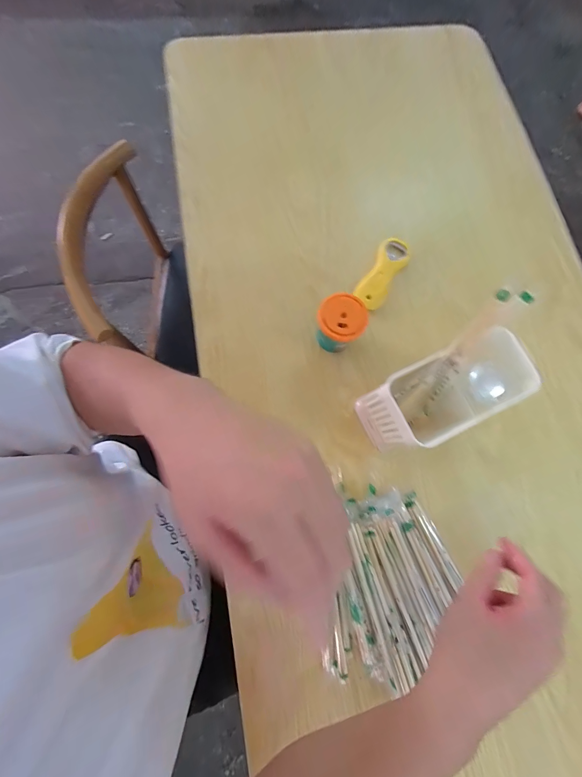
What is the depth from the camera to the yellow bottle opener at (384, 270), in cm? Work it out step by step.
Edges: (402, 241), (364, 305)
Real size parallel to the image plane ≈ 11.1 cm
Size in the image = sqrt((402 - 364)^2 + (305 - 241)^2) = 74 px
Focal length ≈ 320 px
Depth = focal length * real size / size in the image = 320 * 11.1 / 74 = 48.0 cm
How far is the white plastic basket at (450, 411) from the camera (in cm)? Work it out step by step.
Edges: (367, 435), (526, 351)
Real size parallel to the image plane ≈ 21.1 cm
Size in the image = sqrt((526 - 367)^2 + (435 - 351)^2) = 180 px
Depth = focal length * real size / size in the image = 320 * 21.1 / 180 = 37.5 cm
